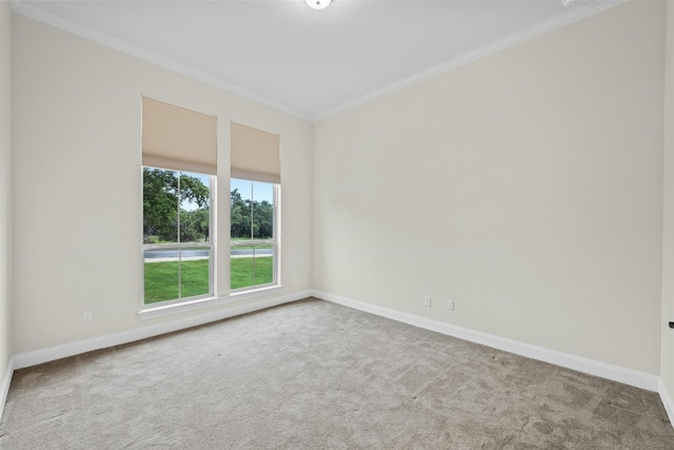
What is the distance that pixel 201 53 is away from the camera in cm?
319

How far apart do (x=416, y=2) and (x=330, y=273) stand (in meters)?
3.65

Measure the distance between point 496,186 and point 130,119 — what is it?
13.0 ft

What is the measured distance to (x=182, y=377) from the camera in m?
2.39

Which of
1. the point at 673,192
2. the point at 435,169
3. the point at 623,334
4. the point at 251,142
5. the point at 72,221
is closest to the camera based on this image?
the point at 673,192

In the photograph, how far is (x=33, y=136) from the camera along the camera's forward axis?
2566mm

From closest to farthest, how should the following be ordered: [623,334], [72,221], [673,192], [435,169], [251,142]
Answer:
[673,192] → [623,334] → [72,221] → [435,169] → [251,142]

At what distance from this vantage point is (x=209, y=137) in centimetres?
377

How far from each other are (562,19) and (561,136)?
1030 millimetres

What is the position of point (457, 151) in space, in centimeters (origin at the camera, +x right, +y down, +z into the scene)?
(138, -84, 331)

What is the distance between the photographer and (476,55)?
10.3ft

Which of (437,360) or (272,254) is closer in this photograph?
(437,360)

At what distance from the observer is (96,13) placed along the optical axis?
2594 mm

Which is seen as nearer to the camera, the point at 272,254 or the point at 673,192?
the point at 673,192

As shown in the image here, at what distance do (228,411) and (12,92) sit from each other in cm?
318

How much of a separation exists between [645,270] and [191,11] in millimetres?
4339

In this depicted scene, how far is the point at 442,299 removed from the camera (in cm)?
344

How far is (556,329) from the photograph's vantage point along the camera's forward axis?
2.66 metres

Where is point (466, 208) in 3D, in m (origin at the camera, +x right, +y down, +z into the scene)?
(1.45, -0.19, 3.25)

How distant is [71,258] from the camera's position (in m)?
2.76

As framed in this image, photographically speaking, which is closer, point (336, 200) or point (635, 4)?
point (635, 4)

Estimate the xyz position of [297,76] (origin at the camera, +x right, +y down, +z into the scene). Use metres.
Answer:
(-0.50, -1.88, 3.67)

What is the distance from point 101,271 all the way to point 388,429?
9.98 feet
